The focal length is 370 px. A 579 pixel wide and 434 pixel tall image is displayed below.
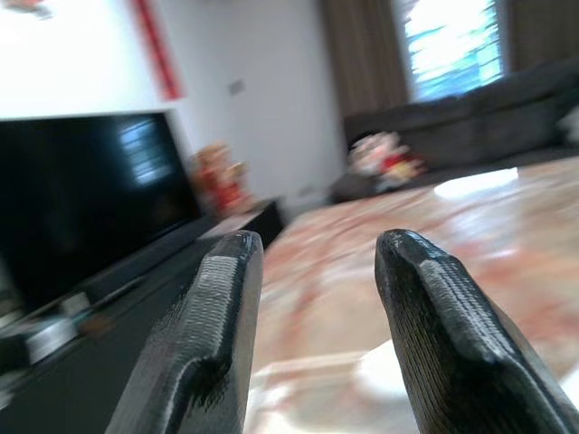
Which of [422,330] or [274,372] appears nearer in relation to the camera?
[422,330]

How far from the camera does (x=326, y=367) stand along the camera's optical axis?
0.350 m

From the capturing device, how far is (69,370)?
0.858 metres

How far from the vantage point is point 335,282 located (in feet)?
1.766

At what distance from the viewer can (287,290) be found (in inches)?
21.87

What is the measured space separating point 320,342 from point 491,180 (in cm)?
68.2

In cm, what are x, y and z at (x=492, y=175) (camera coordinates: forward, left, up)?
(89.6, -49.4, 11.0)

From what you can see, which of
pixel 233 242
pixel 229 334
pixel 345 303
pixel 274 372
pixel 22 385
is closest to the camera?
pixel 229 334

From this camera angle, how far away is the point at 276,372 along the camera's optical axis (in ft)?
1.193

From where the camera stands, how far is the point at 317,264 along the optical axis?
631 mm

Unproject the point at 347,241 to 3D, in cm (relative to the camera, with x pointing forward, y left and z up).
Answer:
(70.2, -10.6, -4.2)

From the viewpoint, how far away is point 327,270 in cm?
59.2

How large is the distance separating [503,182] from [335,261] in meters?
0.492

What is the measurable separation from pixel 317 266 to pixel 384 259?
53.3 cm

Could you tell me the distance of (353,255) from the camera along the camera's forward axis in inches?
24.41

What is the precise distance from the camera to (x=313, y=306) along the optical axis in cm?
48.6

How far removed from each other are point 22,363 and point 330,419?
90.4 cm

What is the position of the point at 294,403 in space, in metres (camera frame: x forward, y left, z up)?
(0.311, -0.001, -0.157)

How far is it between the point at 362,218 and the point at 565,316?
518 millimetres

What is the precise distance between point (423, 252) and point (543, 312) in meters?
0.345

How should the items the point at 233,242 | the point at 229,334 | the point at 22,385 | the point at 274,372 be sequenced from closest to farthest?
the point at 229,334, the point at 233,242, the point at 274,372, the point at 22,385

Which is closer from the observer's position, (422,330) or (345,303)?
(422,330)
